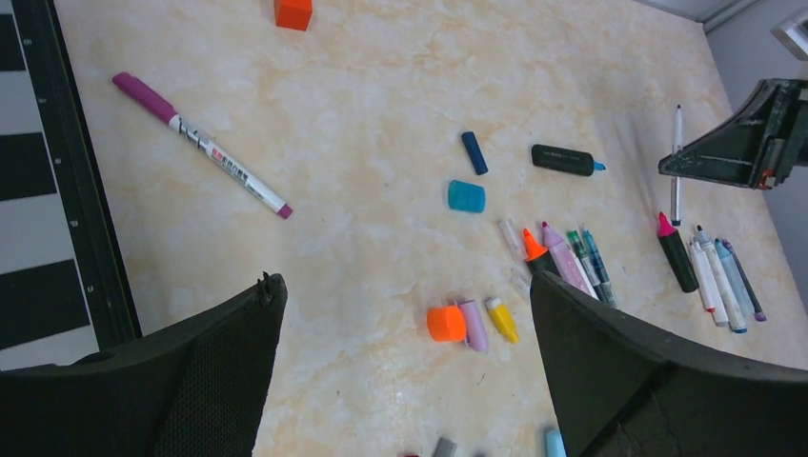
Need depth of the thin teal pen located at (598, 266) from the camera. 42cm
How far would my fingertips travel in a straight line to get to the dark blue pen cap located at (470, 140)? 27cm
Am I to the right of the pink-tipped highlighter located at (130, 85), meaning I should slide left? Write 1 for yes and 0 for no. 1
